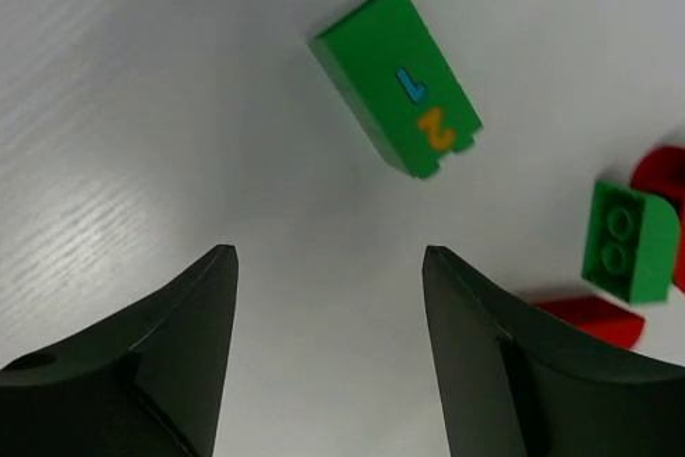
> Is the gripper to the left of the loose green brick @ <398, 85> in the image? True or false?
True
> Moving forward 0.09 metres along where it's aimed, does the hand stay short of the loose green brick @ <398, 85>? True or false?
False
